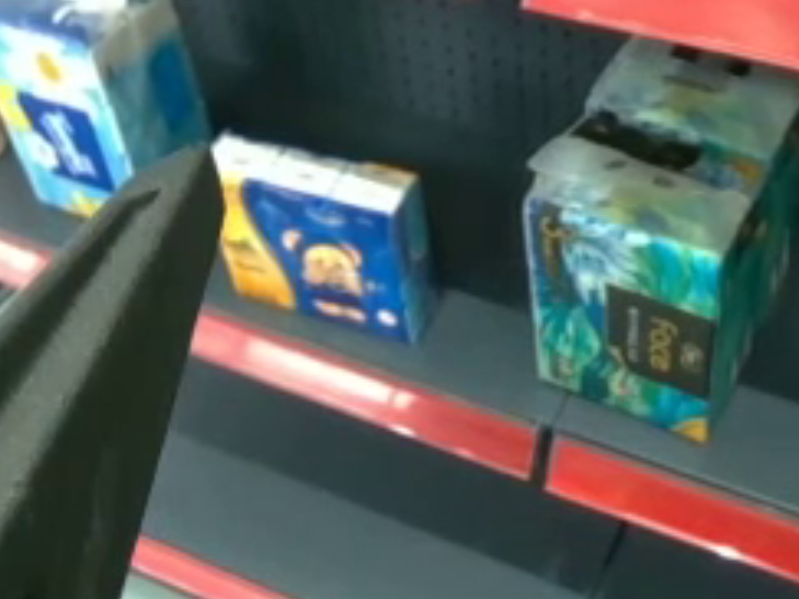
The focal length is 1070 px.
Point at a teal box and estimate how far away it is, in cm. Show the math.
Location: (87, 74)
Endpoints: (3, 118), (181, 41)
Apparent span = sqrt((181 - 3)^2 + (118 - 41)^2) = 194 px
Real span ≈ 14.5 cm
Distance = focal length * real span / apparent span = 1070 * 14.5 / 194 = 80.0 cm
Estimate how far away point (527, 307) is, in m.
0.80
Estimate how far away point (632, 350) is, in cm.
68.1
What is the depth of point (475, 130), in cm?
91.9
